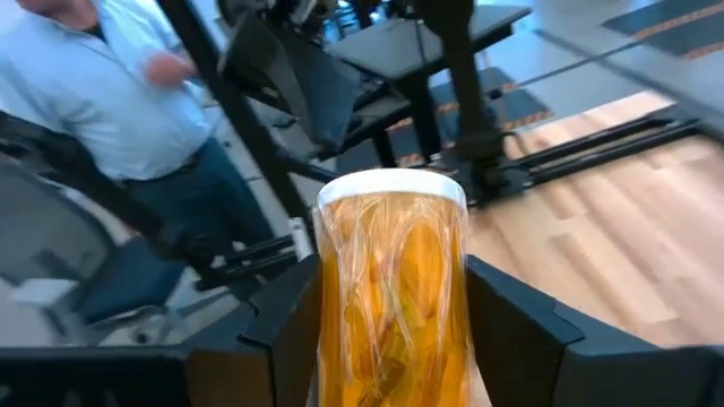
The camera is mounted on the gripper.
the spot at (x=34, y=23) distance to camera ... 69 centimeters
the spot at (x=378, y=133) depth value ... 101 centimeters
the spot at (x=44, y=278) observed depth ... 148 centimeters
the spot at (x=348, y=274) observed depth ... 9 centimeters
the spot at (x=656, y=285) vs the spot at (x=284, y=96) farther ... the spot at (x=656, y=285)
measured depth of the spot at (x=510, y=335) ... 8 centimeters
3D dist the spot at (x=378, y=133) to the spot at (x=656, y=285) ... 70 centimeters
